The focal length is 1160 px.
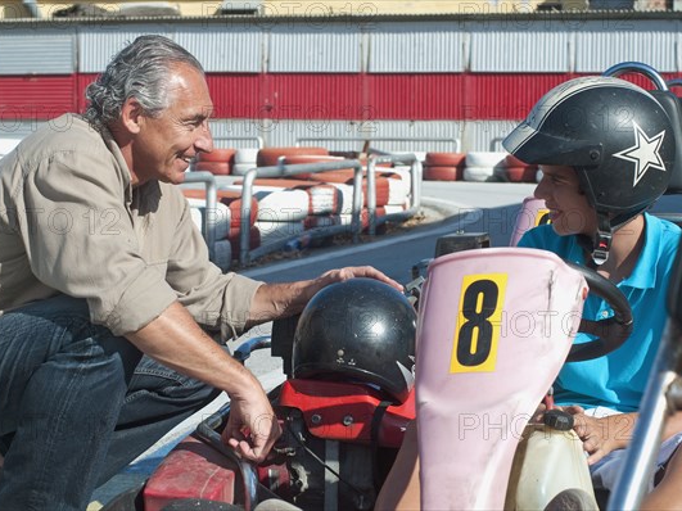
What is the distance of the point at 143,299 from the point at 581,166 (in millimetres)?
1095

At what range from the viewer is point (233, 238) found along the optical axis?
9217 millimetres

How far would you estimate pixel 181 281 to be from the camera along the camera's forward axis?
11.1ft

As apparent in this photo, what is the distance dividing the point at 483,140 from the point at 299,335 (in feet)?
86.7

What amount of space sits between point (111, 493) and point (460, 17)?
2649 cm

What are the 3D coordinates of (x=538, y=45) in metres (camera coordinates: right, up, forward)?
(4.91, 5.21, 28.82)

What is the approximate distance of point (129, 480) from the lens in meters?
3.89

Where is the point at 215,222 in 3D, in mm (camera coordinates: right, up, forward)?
(-968, 252, 8896)

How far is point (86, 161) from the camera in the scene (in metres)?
2.80

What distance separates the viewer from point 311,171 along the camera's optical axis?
33.5 feet

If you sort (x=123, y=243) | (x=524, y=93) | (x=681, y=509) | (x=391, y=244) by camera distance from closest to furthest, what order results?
(x=681, y=509), (x=123, y=243), (x=391, y=244), (x=524, y=93)

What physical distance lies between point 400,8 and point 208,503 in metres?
31.6

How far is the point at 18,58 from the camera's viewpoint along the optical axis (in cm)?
3243

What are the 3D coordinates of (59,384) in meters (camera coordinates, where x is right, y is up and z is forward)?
(-0.67, -0.31, 2.77)

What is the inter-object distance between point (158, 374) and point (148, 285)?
0.56 meters

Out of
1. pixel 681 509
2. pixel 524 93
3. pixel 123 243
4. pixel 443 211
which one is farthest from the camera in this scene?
pixel 524 93

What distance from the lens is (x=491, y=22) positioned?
29.1 meters

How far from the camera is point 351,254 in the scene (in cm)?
988

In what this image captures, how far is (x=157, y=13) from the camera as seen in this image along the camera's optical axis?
1298 inches

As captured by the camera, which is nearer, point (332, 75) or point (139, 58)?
point (139, 58)

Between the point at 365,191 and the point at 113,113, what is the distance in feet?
29.5

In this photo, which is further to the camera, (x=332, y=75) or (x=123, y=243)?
(x=332, y=75)

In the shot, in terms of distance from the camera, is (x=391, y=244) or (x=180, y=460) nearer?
(x=180, y=460)
